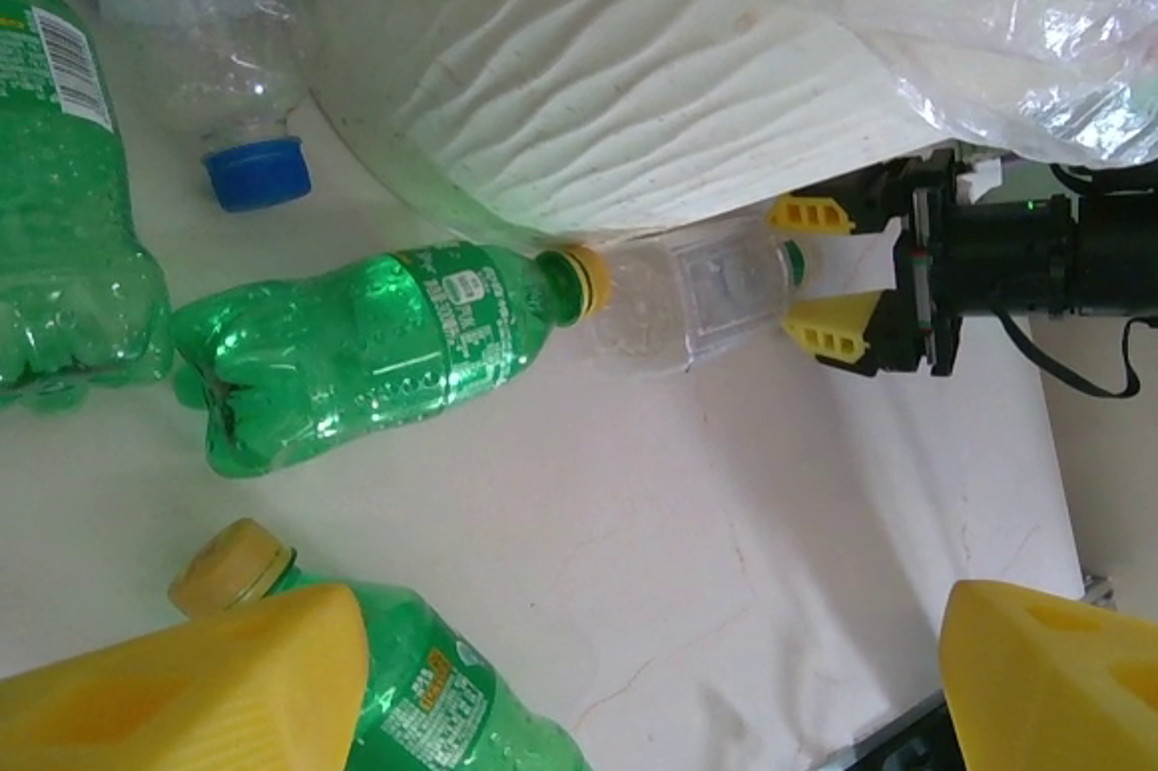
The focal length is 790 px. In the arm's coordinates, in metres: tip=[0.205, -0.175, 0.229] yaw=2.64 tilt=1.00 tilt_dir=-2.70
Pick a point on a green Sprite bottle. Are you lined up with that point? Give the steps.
Green Sprite bottle: pixel (82, 287)
Where the gripper would land if lowered vertically: (197, 594)
Offset right in the picture ≈ -0.050 m
Offset up in the picture ≈ 0.075 m
Picture right, in the arm's axes = (cos(yaw), sin(yaw)) = (cos(2.64), sin(2.64)) = (-0.877, 0.481)
Picture up, in the arm's axes = (-sin(yaw), cos(yaw)) = (-0.481, -0.877)
Move = offset right · picture right + offset up · picture up = -0.050 · (-0.877, 0.481) + 0.075 · (-0.481, -0.877) = (0.008, -0.090) m
Goal = tip + move = (0.205, -0.175) + (0.008, -0.090) = (0.213, -0.265) m
Distance to move = √(0.008² + (-0.090)²) = 0.090 m
Lined up (within 0.02 m)? 0.090 ≥ 0.02, so no
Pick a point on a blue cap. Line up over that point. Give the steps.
Blue cap: pixel (254, 174)
Where the gripper would land if lowered vertically: (197, 594)
Offset right in the picture ≈ -0.009 m, after correcting for the viewing angle (in raw pixels, the point is right of the landing spot)
Offset up in the picture ≈ 0.132 m
Picture right, in the arm's axes = (cos(yaw), sin(yaw)) = (cos(2.64), sin(2.64)) = (-0.877, 0.481)
Picture up, in the arm's axes = (-sin(yaw), cos(yaw)) = (-0.481, -0.877)
Move = offset right · picture right + offset up · picture up = -0.009 · (-0.877, 0.481) + 0.132 · (-0.481, -0.877) = (-0.056, -0.120) m
Goal = tip + move = (0.205, -0.175) + (-0.056, -0.120) = (0.149, -0.295) m
Distance to move = √((-0.056)² + (-0.120)²) = 0.132 m
Lined up already (within 0.02 m)? 0.132 ≥ 0.02, so no
